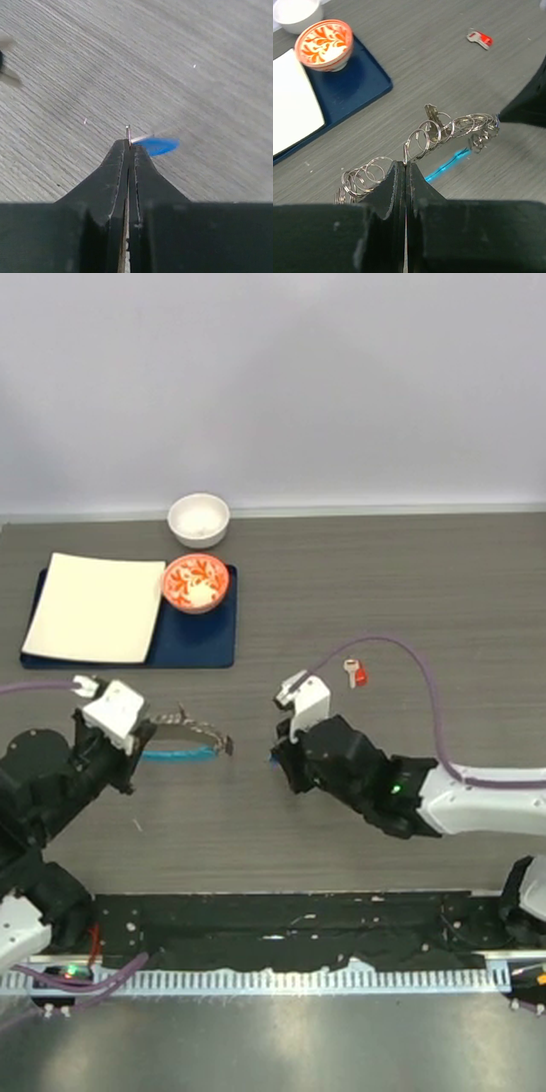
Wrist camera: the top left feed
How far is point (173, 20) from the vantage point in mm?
228

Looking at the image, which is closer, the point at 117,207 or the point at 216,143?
the point at 117,207

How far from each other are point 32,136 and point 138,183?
15.3 centimetres

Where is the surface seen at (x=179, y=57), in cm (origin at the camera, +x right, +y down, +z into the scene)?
(3.0, -5.5, 22.4)

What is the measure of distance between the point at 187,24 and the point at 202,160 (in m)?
0.095

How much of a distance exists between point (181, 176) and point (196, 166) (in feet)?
0.038

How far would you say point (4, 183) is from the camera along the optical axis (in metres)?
0.230

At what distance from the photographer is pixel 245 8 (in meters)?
0.222

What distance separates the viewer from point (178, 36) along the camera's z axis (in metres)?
0.226

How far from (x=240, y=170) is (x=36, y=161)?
137 millimetres

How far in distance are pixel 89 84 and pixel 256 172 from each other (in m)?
0.127

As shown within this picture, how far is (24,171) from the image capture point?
22.9 cm

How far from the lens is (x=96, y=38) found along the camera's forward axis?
23.4 cm

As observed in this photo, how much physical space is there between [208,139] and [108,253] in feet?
0.560

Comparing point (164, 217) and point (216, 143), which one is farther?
point (216, 143)

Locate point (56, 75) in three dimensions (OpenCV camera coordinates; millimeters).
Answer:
(-58, -44, 234)

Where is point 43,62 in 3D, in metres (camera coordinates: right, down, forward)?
(-0.068, -0.055, 0.237)

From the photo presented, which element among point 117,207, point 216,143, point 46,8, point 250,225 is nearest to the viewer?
point 250,225

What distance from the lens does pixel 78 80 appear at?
231 mm

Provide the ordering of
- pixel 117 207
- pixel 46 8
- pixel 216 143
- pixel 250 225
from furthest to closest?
pixel 46 8 > pixel 216 143 > pixel 117 207 > pixel 250 225

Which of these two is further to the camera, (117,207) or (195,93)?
(195,93)

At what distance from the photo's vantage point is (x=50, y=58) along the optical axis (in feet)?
0.776

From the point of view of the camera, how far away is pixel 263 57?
21.7 centimetres
